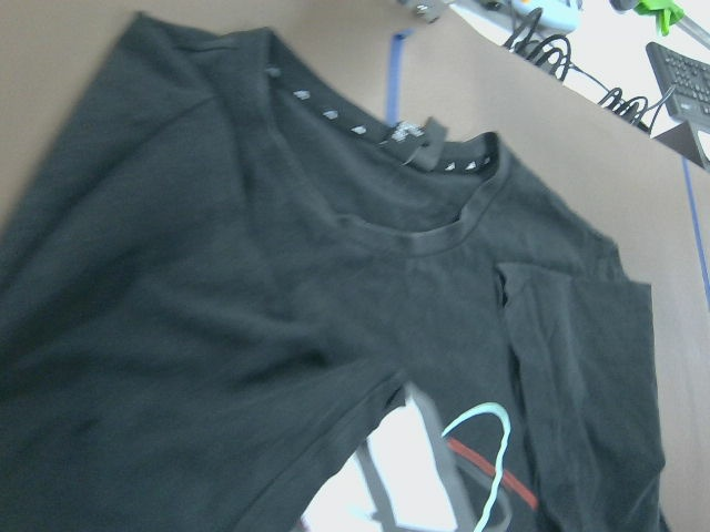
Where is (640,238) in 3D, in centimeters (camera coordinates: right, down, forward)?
(26.7, -2.8, 48.2)

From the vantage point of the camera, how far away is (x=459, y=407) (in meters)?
0.30

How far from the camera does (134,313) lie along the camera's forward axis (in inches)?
8.89

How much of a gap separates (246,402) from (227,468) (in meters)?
0.03

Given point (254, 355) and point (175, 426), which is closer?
point (175, 426)

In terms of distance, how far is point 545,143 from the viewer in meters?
0.44

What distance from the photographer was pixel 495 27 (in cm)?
61.9

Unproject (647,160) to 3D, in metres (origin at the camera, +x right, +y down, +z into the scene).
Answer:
(0.302, -0.113, 0.534)

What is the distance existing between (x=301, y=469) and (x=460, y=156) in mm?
241

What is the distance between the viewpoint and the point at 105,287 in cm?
22.3

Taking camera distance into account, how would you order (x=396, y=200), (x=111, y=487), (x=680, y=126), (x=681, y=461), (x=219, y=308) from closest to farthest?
(x=111, y=487) < (x=219, y=308) < (x=396, y=200) < (x=681, y=461) < (x=680, y=126)

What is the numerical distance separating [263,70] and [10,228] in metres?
0.15

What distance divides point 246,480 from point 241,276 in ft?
0.31

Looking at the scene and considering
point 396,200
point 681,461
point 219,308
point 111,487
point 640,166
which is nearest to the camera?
point 111,487

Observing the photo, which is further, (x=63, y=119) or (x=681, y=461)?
(x=681, y=461)

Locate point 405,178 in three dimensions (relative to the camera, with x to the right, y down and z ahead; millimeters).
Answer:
(33, -59, 337)

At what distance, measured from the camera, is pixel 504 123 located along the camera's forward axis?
41.7 centimetres

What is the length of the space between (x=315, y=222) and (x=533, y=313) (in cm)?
17.2

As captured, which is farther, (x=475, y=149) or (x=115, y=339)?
(x=475, y=149)

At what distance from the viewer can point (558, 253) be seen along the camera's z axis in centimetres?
40.6

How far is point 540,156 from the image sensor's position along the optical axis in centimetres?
43.2

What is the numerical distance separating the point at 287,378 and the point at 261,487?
5.1 centimetres

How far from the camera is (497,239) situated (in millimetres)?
367
